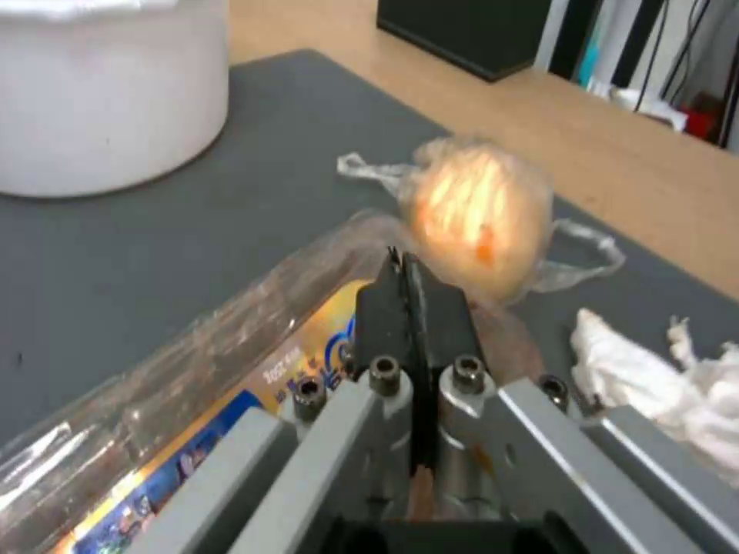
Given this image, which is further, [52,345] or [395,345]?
[52,345]

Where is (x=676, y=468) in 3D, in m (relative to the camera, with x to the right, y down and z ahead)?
(0.054, 0.025, 0.066)

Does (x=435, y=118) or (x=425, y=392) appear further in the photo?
(x=435, y=118)

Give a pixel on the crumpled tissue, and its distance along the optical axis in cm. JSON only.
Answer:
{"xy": [678, 385], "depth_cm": 16.5}

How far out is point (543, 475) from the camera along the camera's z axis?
0.068 m

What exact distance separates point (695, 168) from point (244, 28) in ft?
1.767

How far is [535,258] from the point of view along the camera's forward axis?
0.212 metres

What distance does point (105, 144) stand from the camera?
22.3cm

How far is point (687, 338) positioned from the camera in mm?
216

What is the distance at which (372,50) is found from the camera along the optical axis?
1.616 ft

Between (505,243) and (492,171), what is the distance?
30mm

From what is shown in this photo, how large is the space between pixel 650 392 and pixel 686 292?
12.3 cm

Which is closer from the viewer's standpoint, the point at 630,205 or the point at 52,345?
the point at 52,345

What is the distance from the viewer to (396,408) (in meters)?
0.088

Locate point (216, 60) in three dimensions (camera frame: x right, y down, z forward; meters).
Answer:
(-0.111, -0.117, 0.271)

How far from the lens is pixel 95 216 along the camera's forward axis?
0.771ft

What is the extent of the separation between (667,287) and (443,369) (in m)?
0.237

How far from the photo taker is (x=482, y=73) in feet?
1.517
